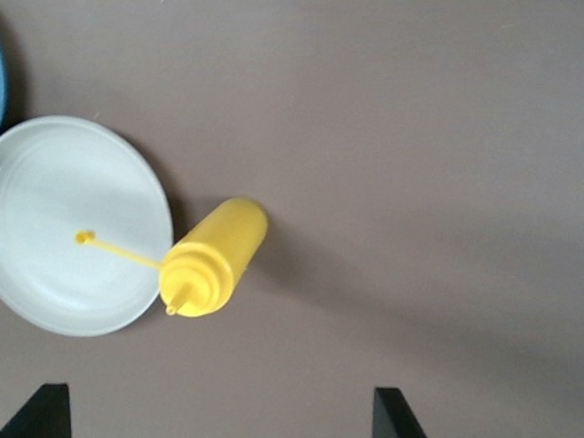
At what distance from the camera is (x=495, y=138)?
1.325 ft

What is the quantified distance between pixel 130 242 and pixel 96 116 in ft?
0.376

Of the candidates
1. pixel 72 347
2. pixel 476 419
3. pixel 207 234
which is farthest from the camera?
pixel 72 347

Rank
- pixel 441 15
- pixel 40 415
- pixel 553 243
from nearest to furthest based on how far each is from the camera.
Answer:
1. pixel 40 415
2. pixel 441 15
3. pixel 553 243

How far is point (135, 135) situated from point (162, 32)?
0.089 metres

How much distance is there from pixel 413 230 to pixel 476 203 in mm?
53

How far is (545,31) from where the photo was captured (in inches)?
15.05

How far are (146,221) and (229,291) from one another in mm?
161

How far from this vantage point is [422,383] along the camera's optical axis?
1.512 feet

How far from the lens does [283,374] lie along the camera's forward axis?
47.7 centimetres

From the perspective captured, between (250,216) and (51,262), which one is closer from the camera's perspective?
(250,216)

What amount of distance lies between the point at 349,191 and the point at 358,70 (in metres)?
0.096

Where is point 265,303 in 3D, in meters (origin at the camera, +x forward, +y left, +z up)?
(0.462, 0.024, -0.075)

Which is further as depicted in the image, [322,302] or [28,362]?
[28,362]

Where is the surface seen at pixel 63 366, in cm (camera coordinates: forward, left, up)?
(50.9, 23.1, -14.9)

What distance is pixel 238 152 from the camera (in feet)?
1.416

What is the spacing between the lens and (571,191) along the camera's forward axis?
40.7 cm

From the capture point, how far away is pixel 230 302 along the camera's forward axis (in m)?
0.466

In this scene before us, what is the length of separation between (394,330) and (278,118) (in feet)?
0.675

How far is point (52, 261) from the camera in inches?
18.66

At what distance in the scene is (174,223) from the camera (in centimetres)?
45.5

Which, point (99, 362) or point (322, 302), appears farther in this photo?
point (99, 362)

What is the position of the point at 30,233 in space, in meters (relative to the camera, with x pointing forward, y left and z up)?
(0.470, 0.246, -0.013)
